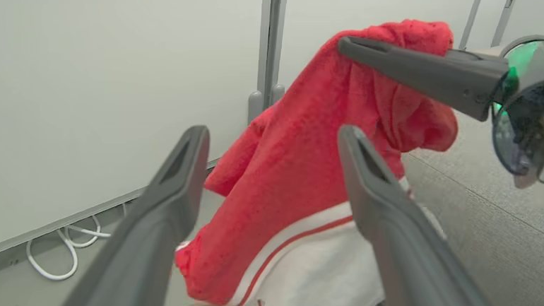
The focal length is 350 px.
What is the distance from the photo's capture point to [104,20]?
55.8cm

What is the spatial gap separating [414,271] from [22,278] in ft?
2.661

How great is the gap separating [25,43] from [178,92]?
278 mm

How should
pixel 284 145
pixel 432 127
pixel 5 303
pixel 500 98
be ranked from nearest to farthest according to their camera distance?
pixel 500 98
pixel 432 127
pixel 284 145
pixel 5 303

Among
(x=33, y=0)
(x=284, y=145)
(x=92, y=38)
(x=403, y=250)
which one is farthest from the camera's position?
(x=92, y=38)

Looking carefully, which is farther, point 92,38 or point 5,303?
point 5,303

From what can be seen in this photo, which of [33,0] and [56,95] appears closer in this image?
[33,0]

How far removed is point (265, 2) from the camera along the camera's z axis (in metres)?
0.746

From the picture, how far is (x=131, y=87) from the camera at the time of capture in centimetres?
64.7

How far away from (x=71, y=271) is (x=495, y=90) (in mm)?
767

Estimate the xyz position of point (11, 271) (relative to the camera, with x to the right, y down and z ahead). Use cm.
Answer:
(-49.5, 22.4, 68.3)

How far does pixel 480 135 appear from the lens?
1.595 ft

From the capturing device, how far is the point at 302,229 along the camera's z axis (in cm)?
22.8

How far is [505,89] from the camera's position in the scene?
0.134 m

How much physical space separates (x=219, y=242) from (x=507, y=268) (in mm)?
347

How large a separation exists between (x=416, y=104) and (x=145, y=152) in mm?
658

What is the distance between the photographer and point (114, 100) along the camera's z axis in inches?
25.21

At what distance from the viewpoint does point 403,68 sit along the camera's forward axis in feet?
0.515

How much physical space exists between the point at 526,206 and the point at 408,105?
0.323 metres

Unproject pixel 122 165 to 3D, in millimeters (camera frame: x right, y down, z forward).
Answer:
(-304, 23, 719)

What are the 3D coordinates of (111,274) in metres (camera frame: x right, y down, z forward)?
(-0.029, 0.021, 0.065)

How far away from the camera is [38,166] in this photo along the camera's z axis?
612mm

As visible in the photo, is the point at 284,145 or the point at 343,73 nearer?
the point at 343,73
